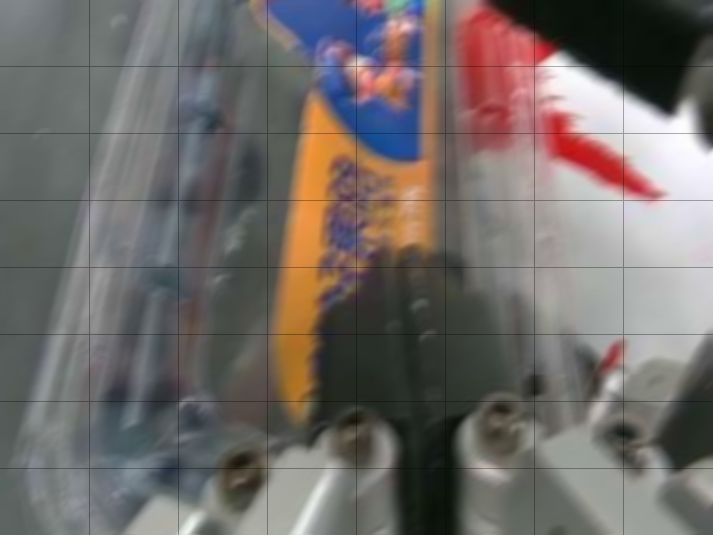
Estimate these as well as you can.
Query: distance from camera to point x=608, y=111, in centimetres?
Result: approx. 25.1 cm
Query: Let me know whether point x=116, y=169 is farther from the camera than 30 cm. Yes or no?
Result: no
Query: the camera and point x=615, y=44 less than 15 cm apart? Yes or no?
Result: yes
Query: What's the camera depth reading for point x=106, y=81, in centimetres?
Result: approx. 14.4 cm
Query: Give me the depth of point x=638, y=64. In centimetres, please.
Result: approx. 6.7 cm
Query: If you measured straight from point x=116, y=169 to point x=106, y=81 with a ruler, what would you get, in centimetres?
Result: approx. 2.0 cm
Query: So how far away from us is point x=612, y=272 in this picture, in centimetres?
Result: approx. 24.2 cm
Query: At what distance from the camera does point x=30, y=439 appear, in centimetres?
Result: approx. 11.0 cm
